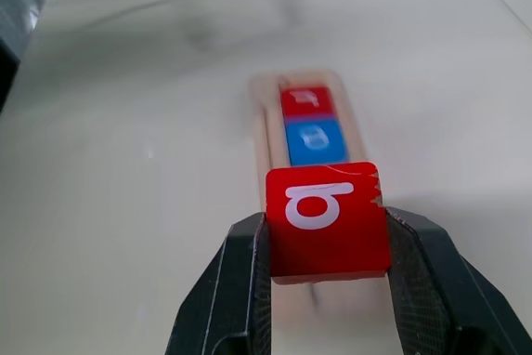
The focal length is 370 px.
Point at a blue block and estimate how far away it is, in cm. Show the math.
Location: (314, 139)
Edge pixels: (288, 145), (342, 138)
Size in pixels = √((342 - 288)² + (145 - 138)²) = 54 px
Actual size ≈ 3.1 cm
Depth = focal length · actual size / size in pixels = 370 · 3.1 / 54 = 21.2 cm
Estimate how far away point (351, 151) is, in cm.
20.6
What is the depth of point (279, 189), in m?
0.105
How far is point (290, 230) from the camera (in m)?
0.099
